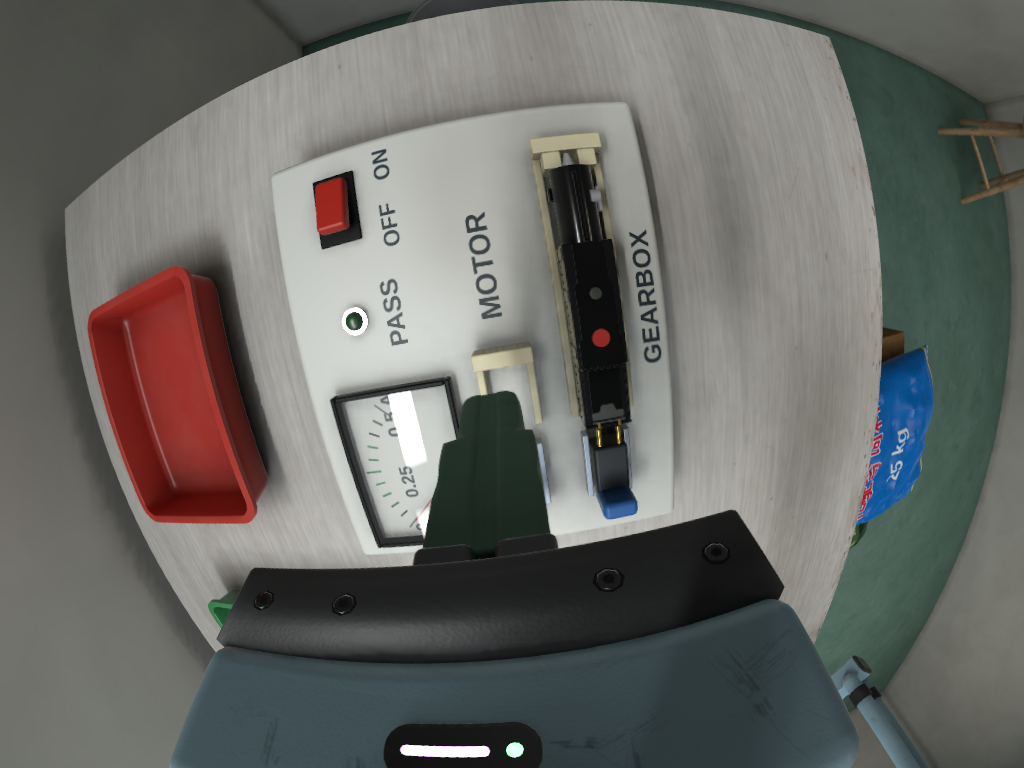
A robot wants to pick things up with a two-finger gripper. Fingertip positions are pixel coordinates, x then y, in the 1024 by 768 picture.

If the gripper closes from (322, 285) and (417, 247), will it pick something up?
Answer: No

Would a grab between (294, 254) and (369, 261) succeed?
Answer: No

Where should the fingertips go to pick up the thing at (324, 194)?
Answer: [[304, 217], [370, 198]]

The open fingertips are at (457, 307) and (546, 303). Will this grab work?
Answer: No

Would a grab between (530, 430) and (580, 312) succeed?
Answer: No

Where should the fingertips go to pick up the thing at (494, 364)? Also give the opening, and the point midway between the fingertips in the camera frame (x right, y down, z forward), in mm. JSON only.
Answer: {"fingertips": [[498, 323], [508, 383]], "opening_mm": 31, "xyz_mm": [-4, -15, 201]}

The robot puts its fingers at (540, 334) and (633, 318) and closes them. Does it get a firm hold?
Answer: Yes

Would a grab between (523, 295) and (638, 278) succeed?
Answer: Yes

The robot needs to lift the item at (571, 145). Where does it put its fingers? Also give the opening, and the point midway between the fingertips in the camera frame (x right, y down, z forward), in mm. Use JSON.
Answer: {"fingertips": [[530, 286], [630, 272]], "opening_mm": 49, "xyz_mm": [33, -50, 189]}

